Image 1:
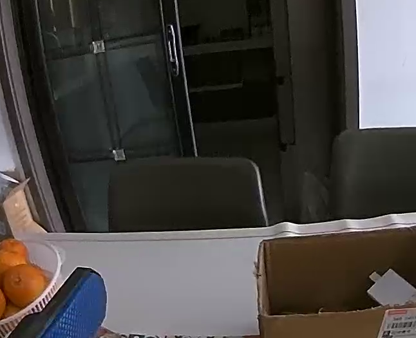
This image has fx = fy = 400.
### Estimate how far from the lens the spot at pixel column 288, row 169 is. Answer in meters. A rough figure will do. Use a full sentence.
The spot at pixel column 288, row 169 lies at roughly 1.9m from the camera.

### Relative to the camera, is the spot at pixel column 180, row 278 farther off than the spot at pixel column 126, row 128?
No.

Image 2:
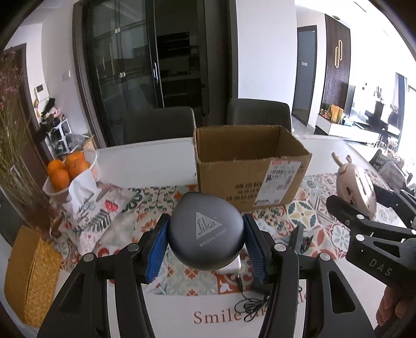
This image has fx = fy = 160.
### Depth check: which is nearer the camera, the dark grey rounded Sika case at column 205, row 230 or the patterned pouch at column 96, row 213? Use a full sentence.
In the comparison between the dark grey rounded Sika case at column 205, row 230 and the patterned pouch at column 96, row 213, the closer to the camera is the dark grey rounded Sika case.

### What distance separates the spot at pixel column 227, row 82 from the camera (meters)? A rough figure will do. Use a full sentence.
Looking through the camera, the spot at pixel column 227, row 82 is about 1.4m away.

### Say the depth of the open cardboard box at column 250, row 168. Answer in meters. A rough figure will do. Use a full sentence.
Along the camera's viewing axis, the open cardboard box at column 250, row 168 is 0.3m out.

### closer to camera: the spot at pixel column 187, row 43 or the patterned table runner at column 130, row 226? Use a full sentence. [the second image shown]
Looking at the spot at pixel column 187, row 43 and the patterned table runner at column 130, row 226, what sits nearer the lens is the patterned table runner at column 130, row 226.

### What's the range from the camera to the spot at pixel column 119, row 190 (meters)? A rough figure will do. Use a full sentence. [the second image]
The spot at pixel column 119, row 190 lies at roughly 0.4m from the camera.

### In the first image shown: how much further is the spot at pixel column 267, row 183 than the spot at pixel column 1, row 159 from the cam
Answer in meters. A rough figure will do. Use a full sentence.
The spot at pixel column 267, row 183 is farther from the camera than the spot at pixel column 1, row 159 by 0.6m.

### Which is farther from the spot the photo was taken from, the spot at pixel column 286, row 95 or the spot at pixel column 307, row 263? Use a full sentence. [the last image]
Of the spot at pixel column 286, row 95 and the spot at pixel column 307, row 263, the one sitting further away is the spot at pixel column 286, row 95.

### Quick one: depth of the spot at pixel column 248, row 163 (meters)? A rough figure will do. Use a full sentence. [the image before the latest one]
In camera coordinates, the spot at pixel column 248, row 163 has a depth of 0.9m.

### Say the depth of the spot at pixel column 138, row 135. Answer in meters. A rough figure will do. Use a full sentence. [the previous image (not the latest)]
Seen from the camera, the spot at pixel column 138, row 135 lies at a depth of 1.8m.

